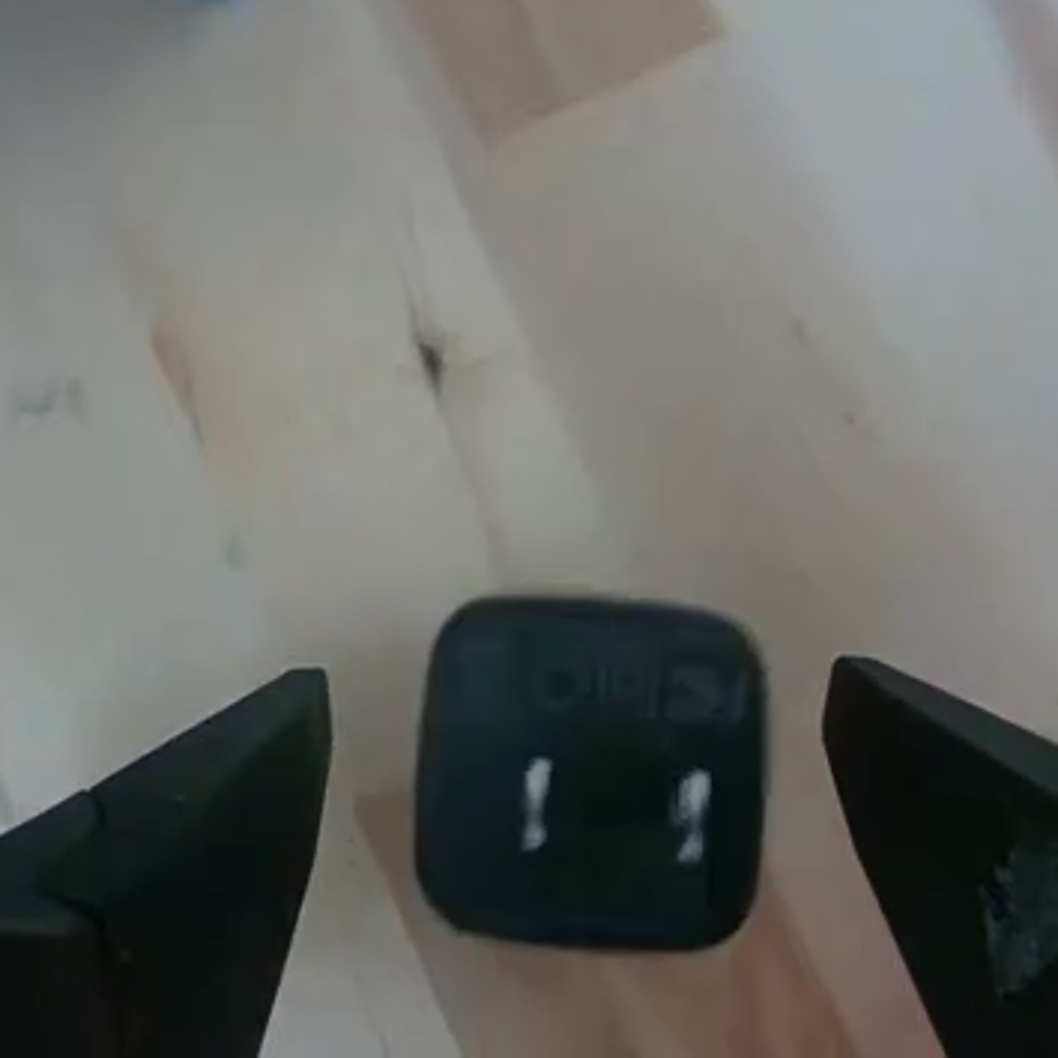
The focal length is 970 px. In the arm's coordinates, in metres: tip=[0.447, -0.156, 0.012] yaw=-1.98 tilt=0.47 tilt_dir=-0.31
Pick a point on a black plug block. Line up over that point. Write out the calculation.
Black plug block: pixel (587, 766)
Where the gripper would land: (592, 699)
Error right in the image ≈ -0.001 m
Error up in the image ≈ -0.005 m
Image right, in the arm's axes = (cos(yaw), sin(yaw)) = (cos(-1.98), sin(-1.98)) = (-0.398, -0.917)
Image up, in the arm's axes = (-sin(yaw), cos(yaw)) = (0.917, -0.398)
Move = error right · image right + error up · image up = -0.001 · (-0.398, -0.917) + (-0.005) · (0.917, -0.398) = (-0.004, 0.003) m
Target = tip + move = (0.447, -0.156) + (-0.004, 0.003) = (0.443, -0.153) m
Length of the move = √((-0.004)² + 0.003²) = 0.005 m
Lined up before the move (within 0.02 m)? 0.005 < 0.02, so yes
